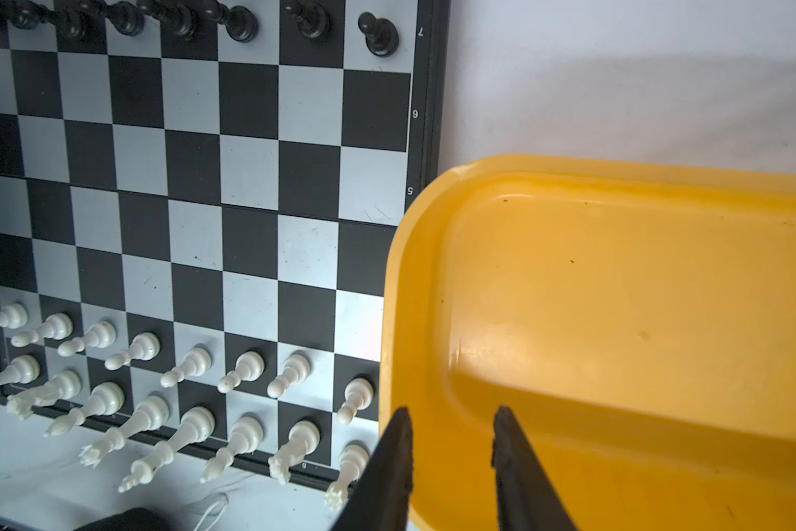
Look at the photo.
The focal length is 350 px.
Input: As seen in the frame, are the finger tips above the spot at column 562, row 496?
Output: Yes.
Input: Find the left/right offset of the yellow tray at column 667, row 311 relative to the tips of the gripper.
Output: 115 mm to the right.
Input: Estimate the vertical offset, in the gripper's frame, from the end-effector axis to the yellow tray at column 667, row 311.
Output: 30 mm down.
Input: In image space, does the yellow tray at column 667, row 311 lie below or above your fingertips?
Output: Above.
